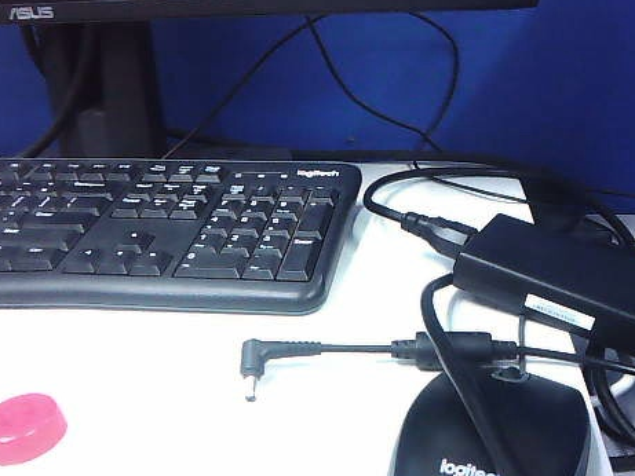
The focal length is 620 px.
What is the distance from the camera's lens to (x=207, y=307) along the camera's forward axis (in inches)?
13.35

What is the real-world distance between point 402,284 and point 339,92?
0.786 feet

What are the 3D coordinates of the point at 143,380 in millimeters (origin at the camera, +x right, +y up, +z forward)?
(-80, -66, 294)

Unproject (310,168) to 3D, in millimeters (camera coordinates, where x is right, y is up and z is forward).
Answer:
(-5, 48, 441)

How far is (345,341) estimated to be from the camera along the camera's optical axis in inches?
12.14

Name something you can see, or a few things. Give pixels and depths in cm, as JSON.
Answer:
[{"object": "cap", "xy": [21, 428], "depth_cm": 25.5}]

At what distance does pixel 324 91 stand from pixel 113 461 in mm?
370

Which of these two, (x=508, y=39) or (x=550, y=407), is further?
(x=508, y=39)

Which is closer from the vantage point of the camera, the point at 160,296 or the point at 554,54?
the point at 160,296

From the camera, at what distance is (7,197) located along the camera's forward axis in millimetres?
430

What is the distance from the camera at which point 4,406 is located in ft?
0.872

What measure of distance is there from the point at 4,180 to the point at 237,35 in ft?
0.688

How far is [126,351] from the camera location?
31.7cm

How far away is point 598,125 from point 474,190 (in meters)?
0.134

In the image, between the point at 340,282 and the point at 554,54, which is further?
the point at 554,54

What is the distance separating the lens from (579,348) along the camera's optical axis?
29.1 centimetres

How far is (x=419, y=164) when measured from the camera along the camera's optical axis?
1.758 feet

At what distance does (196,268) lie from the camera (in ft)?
1.139
